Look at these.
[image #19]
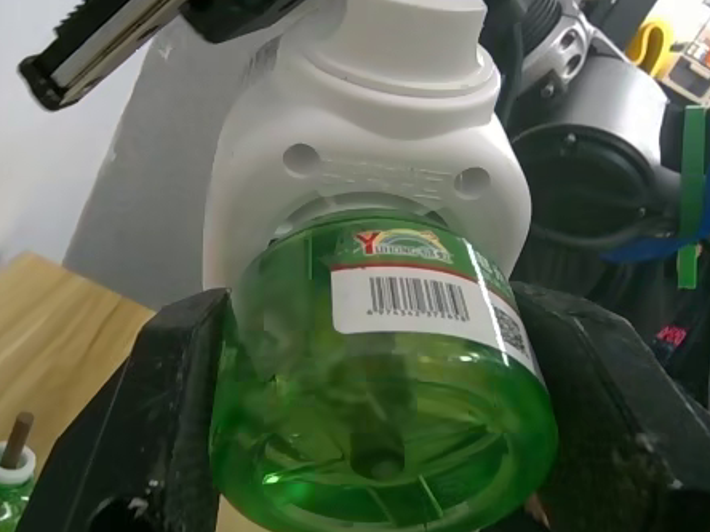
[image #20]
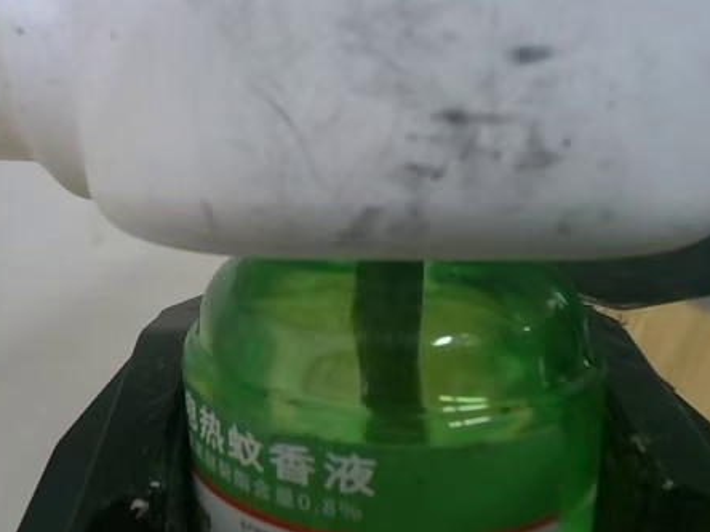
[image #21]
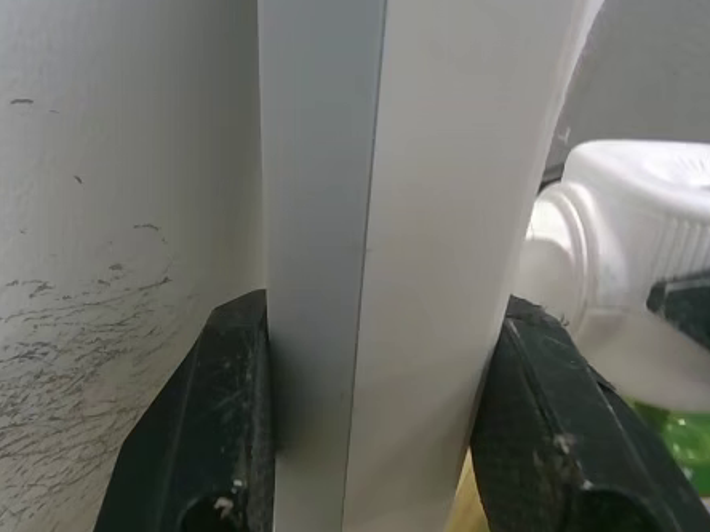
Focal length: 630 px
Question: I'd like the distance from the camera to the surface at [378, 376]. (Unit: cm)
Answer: 7.4

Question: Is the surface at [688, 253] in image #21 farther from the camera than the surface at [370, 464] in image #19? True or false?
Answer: true

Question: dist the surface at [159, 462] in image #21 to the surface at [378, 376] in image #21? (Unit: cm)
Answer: 2.6

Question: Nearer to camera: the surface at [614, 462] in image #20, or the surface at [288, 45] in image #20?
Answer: surface at [288, 45] in image #20

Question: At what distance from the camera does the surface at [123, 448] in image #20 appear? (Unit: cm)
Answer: 6.0

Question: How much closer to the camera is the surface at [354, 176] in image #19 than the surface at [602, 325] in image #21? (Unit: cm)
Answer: 2.9

